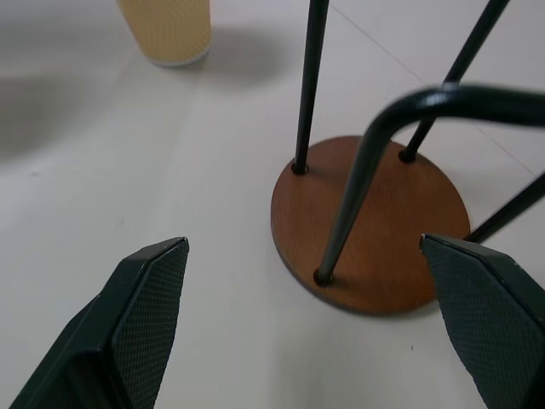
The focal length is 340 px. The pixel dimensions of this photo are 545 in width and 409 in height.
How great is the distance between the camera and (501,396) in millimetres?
67

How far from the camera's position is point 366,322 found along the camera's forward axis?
161 mm

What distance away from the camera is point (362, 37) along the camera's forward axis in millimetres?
267

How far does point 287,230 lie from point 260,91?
4.38 inches

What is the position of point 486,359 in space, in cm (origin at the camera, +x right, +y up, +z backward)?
(4.7, -3.3, -7.1)

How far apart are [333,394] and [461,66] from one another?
15.2 cm

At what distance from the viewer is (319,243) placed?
0.175 m

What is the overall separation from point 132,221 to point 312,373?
0.121m

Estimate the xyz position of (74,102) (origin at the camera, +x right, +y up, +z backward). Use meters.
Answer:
(-0.133, 0.070, -0.228)

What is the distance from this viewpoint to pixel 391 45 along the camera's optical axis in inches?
10.34

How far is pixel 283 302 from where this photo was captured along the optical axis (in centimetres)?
16.6

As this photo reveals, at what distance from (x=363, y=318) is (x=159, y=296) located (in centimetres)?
11.5

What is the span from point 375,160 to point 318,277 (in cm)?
8.7

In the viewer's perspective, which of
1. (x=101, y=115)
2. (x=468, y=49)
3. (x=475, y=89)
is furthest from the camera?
(x=101, y=115)

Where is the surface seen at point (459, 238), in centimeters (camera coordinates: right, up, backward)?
(10.3, -1.8, -17.9)

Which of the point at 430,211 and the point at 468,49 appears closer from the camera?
the point at 468,49

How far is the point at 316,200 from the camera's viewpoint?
18.8cm

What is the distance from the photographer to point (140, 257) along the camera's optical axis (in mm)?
78

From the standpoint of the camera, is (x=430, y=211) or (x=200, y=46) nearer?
(x=430, y=211)

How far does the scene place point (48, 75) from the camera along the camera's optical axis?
0.787ft

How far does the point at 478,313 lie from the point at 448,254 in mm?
17

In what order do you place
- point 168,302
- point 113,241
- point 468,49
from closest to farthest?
point 168,302
point 468,49
point 113,241

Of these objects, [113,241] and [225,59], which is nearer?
[113,241]
